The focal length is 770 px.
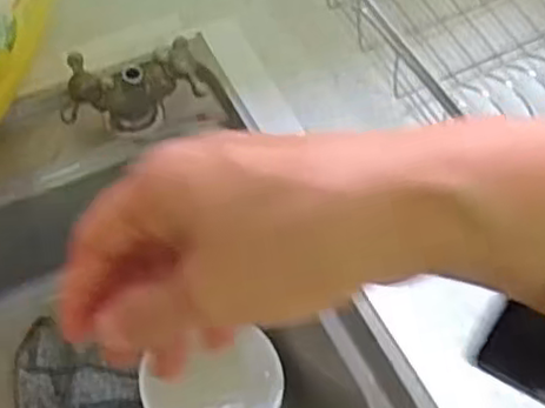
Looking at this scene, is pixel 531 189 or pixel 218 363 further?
pixel 218 363

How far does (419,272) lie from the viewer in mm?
182

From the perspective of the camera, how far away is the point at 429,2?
0.63 metres

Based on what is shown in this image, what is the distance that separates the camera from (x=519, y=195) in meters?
0.17

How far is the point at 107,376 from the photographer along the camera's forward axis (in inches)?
24.40

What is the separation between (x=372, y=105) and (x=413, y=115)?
3.1cm

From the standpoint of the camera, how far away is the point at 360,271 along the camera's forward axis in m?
0.18

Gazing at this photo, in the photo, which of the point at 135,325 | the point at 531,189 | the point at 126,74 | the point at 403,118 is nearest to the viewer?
the point at 531,189

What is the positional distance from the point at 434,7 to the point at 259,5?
13.9 cm

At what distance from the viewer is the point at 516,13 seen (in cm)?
64.2

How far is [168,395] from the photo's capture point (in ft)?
1.83

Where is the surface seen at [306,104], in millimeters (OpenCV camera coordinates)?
(24, -74, 582)

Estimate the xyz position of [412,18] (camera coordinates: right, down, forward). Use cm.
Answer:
(10.8, -14.5, 62.2)

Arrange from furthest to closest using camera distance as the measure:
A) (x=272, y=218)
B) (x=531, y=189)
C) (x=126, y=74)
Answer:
(x=126, y=74)
(x=272, y=218)
(x=531, y=189)

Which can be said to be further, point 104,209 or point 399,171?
point 104,209

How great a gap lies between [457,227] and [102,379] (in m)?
0.49

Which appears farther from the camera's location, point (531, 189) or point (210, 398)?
point (210, 398)

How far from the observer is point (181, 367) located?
563 mm

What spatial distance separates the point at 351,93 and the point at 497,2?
15.2cm

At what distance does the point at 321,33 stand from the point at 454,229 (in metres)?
0.46

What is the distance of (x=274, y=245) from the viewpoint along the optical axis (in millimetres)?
196

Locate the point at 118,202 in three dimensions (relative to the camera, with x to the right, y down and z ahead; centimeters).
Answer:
(-4.8, 0.0, 23.6)

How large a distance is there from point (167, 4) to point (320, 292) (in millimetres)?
455
